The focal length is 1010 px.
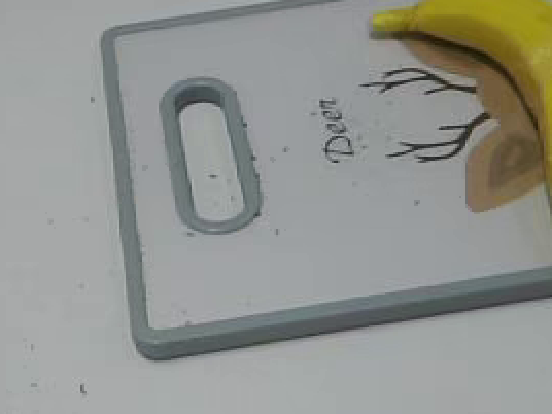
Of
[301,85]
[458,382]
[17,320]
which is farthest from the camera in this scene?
[301,85]

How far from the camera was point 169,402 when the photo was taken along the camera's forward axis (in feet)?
1.340

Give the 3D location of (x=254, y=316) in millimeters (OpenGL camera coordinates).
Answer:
(-9, -47, -431)

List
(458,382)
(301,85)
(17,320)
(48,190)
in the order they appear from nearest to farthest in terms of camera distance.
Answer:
(458,382) → (17,320) → (48,190) → (301,85)

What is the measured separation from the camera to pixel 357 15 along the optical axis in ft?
1.875

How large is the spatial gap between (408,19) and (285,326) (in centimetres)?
20.2

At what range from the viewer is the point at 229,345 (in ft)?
1.398

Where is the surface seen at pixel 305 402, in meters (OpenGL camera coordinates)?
(0.012, -0.079, -0.406)

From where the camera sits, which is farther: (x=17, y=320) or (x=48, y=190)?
(x=48, y=190)

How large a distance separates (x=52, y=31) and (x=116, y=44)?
44 millimetres

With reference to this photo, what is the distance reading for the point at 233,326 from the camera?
1.403 feet

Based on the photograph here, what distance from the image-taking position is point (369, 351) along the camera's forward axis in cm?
42.2

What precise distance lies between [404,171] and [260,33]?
13.3 centimetres

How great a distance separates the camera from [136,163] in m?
0.500

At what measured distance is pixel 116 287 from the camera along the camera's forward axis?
1.479ft

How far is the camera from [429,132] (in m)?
0.503

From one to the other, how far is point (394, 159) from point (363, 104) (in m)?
0.043

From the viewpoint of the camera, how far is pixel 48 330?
43.5 cm

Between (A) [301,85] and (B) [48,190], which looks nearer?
(B) [48,190]

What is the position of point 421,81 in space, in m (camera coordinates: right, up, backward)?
(0.075, 0.065, -0.529)

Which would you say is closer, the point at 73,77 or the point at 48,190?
the point at 48,190

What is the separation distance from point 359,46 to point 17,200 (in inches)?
7.91

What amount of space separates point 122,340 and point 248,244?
73 millimetres
